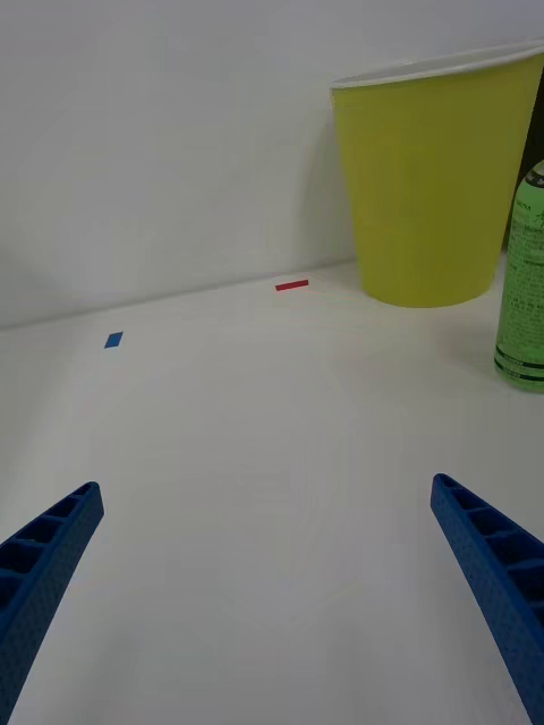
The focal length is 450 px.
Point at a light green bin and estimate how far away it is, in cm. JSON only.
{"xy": [436, 187], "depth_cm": 41.7}
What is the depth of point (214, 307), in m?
0.59
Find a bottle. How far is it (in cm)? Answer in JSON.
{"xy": [524, 283], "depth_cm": 32.1}
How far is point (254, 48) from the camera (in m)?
0.49
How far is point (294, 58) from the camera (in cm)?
50.2
